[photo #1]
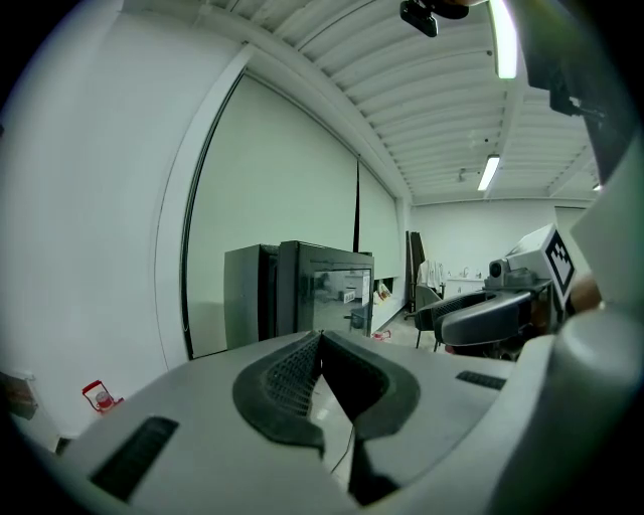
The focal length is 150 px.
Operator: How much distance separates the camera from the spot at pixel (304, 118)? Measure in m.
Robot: 1.19 metres.
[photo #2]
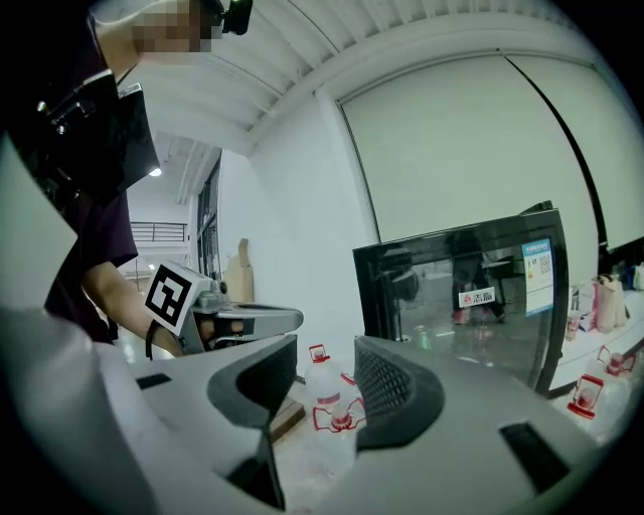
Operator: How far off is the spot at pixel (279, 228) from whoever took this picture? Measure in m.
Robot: 1.35 metres.
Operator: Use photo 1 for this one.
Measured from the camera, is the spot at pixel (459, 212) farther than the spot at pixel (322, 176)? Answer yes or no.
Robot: Yes.
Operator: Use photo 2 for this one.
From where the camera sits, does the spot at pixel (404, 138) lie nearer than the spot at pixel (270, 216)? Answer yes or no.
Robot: Yes.
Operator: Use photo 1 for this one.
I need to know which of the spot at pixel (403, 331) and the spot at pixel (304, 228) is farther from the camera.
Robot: The spot at pixel (403, 331).
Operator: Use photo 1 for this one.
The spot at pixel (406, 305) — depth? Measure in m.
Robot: 3.27 metres.
